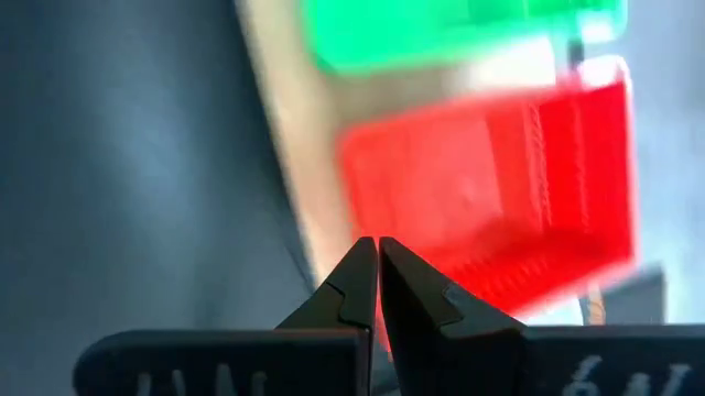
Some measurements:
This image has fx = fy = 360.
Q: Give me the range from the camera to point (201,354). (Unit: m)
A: 0.04 m.
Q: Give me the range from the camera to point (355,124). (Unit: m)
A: 0.19 m.
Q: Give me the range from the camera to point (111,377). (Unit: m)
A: 0.04 m.
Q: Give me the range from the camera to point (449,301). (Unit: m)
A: 0.07 m.
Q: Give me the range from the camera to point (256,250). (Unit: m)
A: 0.29 m.
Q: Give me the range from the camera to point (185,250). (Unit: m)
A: 0.28 m.
